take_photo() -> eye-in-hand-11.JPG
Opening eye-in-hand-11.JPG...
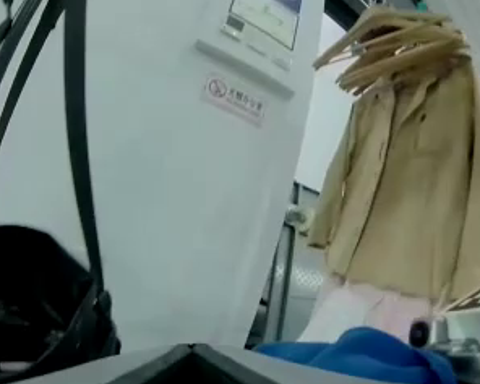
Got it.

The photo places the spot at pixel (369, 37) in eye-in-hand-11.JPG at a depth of 708 mm.
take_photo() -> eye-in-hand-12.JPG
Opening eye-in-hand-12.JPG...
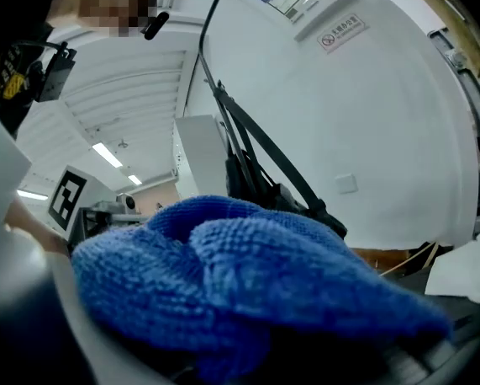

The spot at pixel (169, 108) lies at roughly 1979 mm from the camera.
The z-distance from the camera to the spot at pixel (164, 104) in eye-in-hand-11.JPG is 744 mm.
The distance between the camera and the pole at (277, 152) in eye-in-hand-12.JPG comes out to 326 mm.
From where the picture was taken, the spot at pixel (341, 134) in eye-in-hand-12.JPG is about 460 mm away.
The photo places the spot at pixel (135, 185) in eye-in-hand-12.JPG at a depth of 4574 mm.
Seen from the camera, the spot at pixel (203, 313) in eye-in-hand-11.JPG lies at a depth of 778 mm.
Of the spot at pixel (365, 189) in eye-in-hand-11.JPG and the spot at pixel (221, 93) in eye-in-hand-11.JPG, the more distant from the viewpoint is the spot at pixel (221, 93) in eye-in-hand-11.JPG.
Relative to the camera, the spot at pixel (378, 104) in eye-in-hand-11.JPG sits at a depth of 785 mm.
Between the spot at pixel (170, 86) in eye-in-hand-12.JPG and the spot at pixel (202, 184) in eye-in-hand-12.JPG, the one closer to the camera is the spot at pixel (202, 184) in eye-in-hand-12.JPG.
